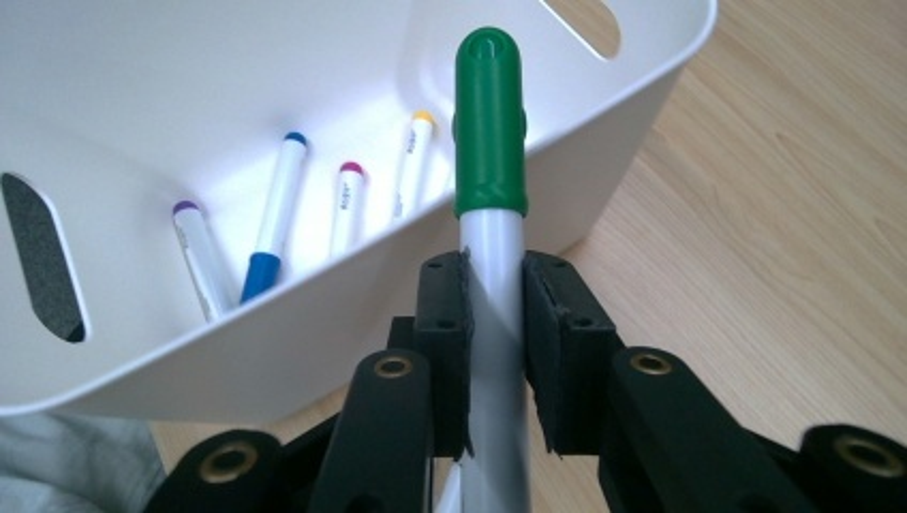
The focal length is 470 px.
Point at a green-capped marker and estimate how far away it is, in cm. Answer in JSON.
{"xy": [490, 129], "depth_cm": 10.0}
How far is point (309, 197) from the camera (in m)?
0.29
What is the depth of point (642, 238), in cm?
27.9
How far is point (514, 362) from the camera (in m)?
0.09
